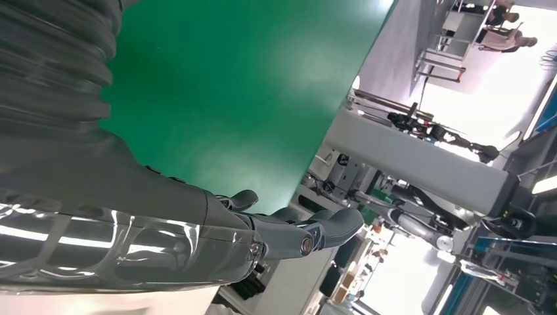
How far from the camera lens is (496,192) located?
3.979ft

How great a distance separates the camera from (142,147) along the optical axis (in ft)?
1.13

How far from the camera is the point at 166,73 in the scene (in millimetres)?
331

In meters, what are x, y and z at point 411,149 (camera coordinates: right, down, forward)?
(0.652, -0.059, 1.375)

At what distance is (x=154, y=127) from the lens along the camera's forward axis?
347 mm

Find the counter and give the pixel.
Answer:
(230, 84)

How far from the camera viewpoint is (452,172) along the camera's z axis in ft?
4.24

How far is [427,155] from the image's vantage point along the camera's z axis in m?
1.34

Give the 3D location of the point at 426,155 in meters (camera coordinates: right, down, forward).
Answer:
(0.711, -0.030, 1.346)

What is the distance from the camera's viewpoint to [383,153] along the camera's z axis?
1.42m

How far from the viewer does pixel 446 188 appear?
1285 millimetres
